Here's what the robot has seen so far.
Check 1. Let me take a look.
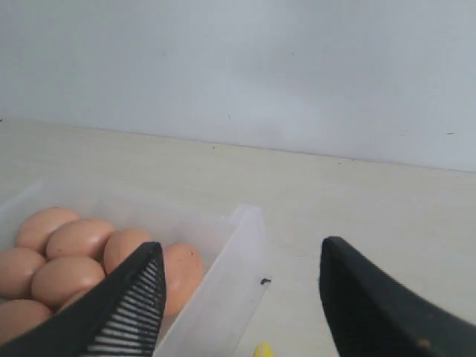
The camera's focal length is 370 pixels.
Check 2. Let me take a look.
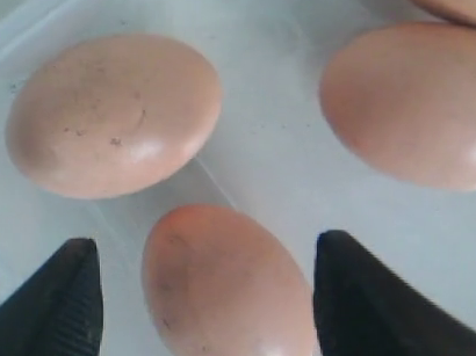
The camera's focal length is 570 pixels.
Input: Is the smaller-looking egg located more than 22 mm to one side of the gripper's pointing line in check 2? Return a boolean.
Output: True
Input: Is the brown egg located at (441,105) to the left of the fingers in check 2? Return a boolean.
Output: False
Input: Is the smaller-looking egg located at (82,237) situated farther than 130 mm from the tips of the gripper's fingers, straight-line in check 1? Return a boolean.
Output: True
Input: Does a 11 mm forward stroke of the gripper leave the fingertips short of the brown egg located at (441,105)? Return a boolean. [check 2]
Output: True
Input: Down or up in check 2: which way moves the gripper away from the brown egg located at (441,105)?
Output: down
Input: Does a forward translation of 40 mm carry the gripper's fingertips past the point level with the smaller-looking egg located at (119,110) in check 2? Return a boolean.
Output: True
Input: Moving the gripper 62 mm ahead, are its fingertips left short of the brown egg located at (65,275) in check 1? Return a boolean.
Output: True
